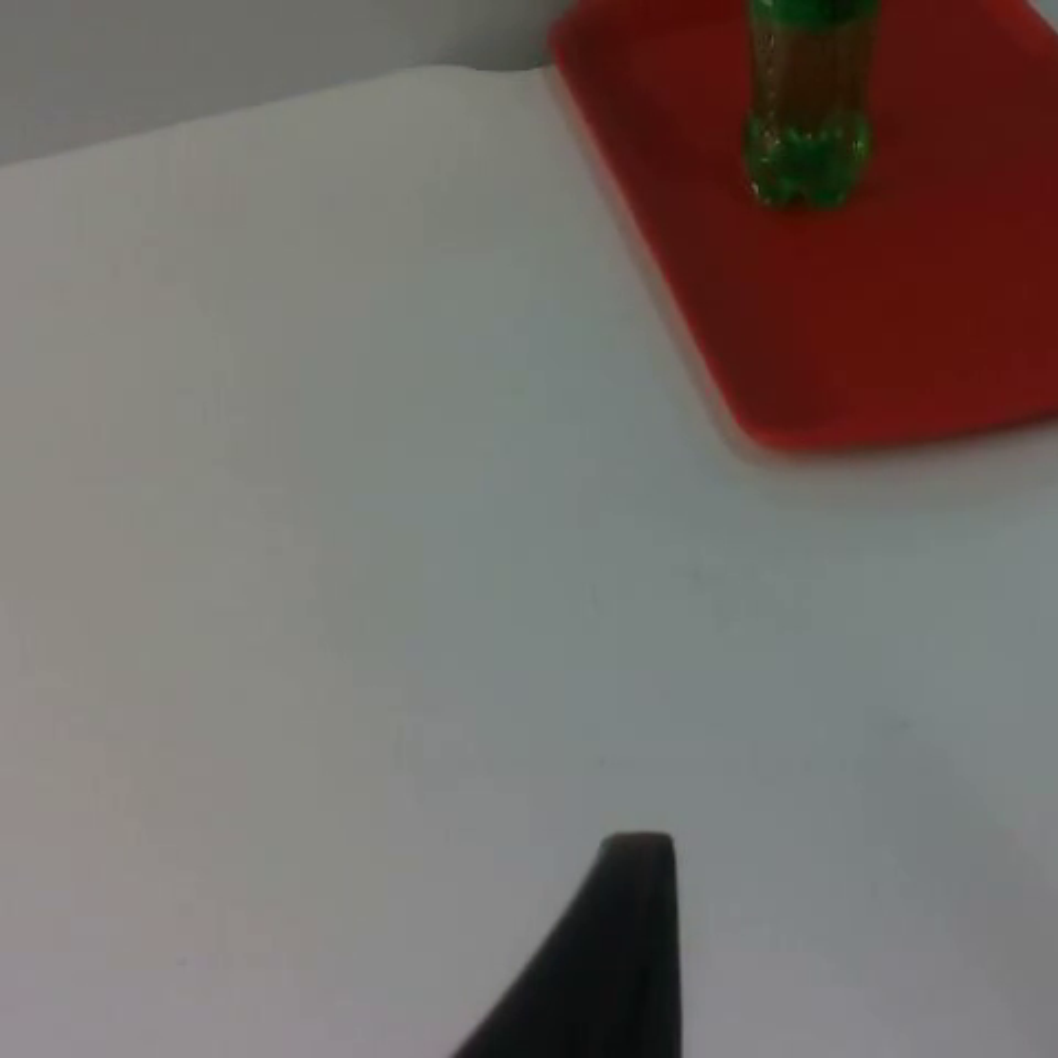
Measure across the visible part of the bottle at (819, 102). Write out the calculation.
Physical span ~ 5.0 cm
Edges: (755, 100), (865, 104)
Span in the image = sqrt((865 - 755)**2 + (104 - 100)**2) = 110 px
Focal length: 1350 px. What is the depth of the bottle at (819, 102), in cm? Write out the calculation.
Depth = focal length * physical span / span in the image = 1350 * 5.0 / 110 = 61.4 cm
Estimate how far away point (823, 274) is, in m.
0.611
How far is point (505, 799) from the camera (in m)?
0.443
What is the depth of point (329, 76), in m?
0.706
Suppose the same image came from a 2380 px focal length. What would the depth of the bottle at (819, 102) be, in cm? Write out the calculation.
Depth = focal length * physical span / span in the image = 2380 * 5.0 / 110 = 108.2 cm
